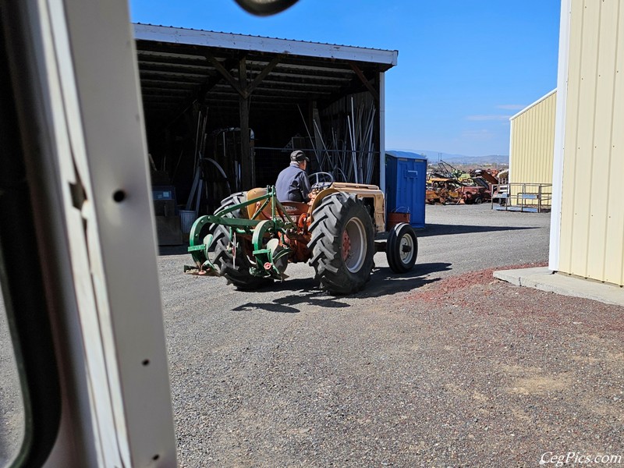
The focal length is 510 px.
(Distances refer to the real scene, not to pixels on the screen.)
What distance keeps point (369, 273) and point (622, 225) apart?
279cm

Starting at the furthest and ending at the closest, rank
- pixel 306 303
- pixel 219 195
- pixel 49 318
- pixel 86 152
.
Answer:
pixel 219 195 → pixel 306 303 → pixel 49 318 → pixel 86 152

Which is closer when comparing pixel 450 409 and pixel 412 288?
pixel 450 409

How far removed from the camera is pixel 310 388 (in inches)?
132

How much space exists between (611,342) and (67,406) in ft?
13.2

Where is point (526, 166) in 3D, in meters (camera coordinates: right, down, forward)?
(10.03, -3.16, 24.00)

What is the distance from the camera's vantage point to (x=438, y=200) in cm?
2816

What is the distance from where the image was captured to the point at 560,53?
244 inches

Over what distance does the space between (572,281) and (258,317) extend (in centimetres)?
351

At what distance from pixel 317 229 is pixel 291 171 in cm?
100

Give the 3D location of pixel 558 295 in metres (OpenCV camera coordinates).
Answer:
(2.58, 0.64, 5.38)

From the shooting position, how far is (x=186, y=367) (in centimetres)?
379

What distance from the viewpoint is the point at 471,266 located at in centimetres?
776

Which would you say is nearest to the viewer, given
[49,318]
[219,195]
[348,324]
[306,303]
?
[49,318]

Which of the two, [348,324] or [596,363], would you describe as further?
[348,324]

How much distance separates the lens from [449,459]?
98.3 inches

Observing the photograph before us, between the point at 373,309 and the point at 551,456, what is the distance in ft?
9.29

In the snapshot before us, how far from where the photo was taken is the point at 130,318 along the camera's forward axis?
0.89 meters

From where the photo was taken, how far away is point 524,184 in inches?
872

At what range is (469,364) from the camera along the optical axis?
362 cm

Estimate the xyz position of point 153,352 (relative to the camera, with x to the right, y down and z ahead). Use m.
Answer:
(-0.28, 0.21, 0.92)

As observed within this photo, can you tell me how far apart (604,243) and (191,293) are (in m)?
4.80
